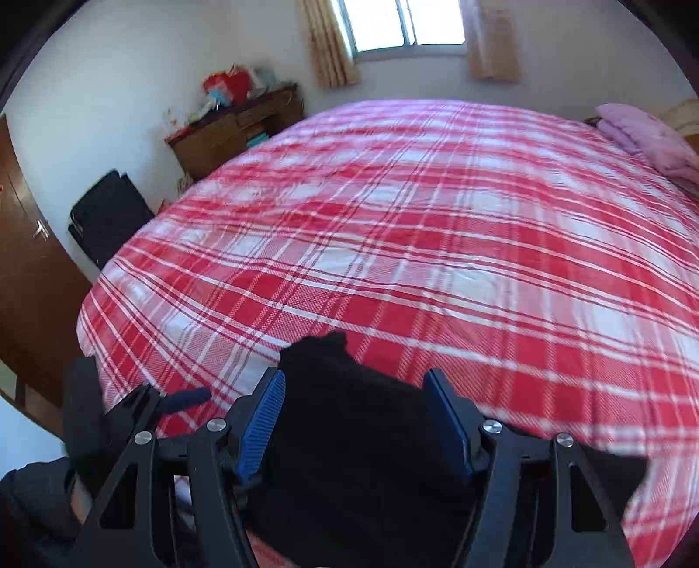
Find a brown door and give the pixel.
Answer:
(26, 262)

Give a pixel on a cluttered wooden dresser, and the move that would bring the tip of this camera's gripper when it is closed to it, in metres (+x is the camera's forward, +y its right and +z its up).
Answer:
[236,127], offset (1.430, -0.853, 1.330)

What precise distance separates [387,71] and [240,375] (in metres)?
2.317

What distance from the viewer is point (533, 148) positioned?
1.539 feet

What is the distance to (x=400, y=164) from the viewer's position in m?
0.475

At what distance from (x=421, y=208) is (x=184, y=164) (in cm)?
220.6

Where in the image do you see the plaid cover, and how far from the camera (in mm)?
(437, 219), 335 mm

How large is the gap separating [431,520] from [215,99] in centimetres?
255.4

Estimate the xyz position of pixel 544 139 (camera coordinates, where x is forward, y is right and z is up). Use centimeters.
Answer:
(51.7, 55.4, 46.7)

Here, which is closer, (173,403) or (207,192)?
(173,403)

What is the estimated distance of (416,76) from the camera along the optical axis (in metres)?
1.477

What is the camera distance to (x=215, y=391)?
243 mm

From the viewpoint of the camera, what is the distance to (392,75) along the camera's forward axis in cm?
154.8

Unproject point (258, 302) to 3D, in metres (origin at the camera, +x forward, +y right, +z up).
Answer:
(0.304, -0.109, -0.001)

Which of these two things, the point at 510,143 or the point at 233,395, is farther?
the point at 510,143

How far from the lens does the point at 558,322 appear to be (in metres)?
0.201

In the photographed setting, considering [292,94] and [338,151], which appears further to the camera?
[292,94]

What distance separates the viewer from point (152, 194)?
1573 mm

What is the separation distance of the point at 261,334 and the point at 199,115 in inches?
84.07

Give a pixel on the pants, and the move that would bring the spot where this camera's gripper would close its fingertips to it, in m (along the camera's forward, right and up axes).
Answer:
(350,459), offset (0.029, -0.002, -0.069)

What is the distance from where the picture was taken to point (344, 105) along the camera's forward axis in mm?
1178

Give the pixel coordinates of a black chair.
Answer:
(109,214)
